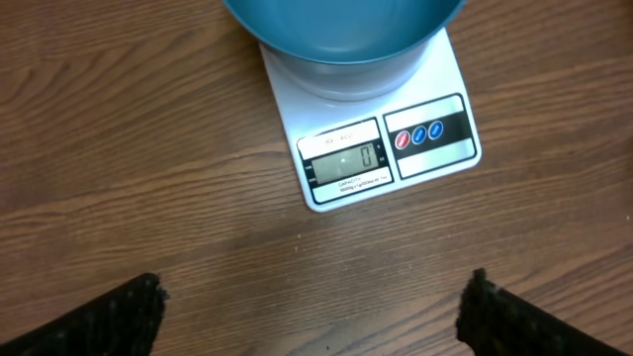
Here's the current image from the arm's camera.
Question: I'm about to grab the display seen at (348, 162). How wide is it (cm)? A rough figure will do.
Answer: 2 cm

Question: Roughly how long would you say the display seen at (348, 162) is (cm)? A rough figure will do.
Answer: 5 cm

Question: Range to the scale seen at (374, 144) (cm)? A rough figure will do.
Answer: 26 cm

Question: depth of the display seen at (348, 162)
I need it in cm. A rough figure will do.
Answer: 26 cm

